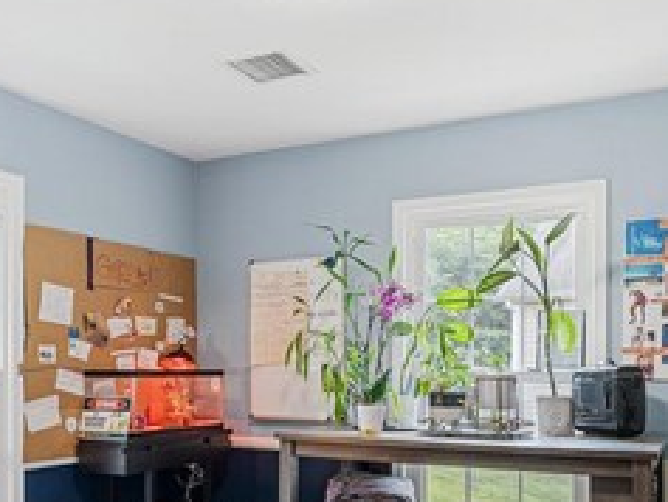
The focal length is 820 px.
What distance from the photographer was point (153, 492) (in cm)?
417

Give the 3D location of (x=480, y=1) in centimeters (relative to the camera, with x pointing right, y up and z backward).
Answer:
(48, 82, -303)

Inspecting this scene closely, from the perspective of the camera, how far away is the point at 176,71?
11.8 ft

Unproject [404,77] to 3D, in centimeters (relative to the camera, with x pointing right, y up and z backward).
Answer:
(28, 72, -374)

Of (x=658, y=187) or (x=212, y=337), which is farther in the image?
(x=212, y=337)

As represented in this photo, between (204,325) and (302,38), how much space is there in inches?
82.9

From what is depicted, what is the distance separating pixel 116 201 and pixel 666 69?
2.63 m

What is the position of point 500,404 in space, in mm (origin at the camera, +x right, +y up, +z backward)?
(706, -678, -3579)

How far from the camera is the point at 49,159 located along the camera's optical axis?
393 cm

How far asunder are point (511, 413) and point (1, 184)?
2.46 meters

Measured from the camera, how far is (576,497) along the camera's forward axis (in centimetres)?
386

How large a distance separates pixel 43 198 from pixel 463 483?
247 centimetres

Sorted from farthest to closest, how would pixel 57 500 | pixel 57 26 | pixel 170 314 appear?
pixel 170 314 > pixel 57 500 > pixel 57 26

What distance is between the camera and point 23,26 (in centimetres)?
309

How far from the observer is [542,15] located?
10.4 ft

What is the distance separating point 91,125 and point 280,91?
1.05 m

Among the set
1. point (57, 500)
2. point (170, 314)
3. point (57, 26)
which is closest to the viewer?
point (57, 26)

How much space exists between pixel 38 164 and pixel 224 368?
1595 mm

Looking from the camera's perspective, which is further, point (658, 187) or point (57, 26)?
point (658, 187)

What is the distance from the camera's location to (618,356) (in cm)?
383

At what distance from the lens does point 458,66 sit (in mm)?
3622

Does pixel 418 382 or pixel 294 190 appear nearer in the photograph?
pixel 418 382

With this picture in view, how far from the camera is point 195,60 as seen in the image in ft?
11.4
